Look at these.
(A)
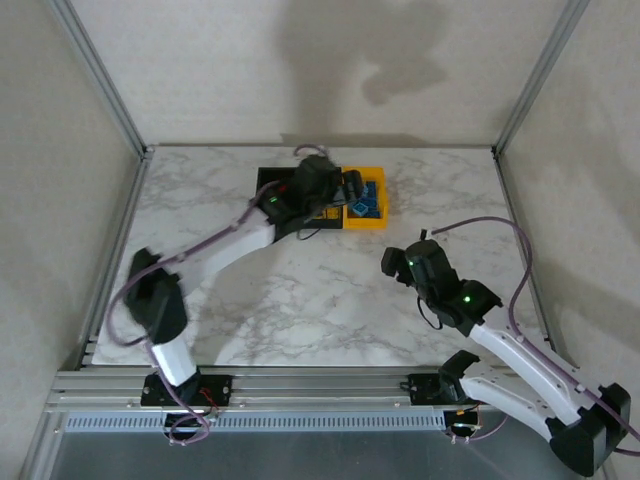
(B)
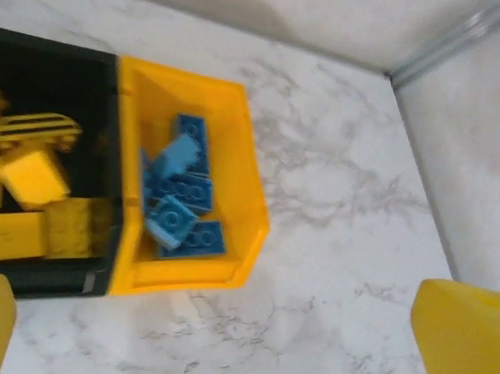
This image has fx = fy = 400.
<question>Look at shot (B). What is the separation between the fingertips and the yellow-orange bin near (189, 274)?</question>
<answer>around 23.3 cm</answer>
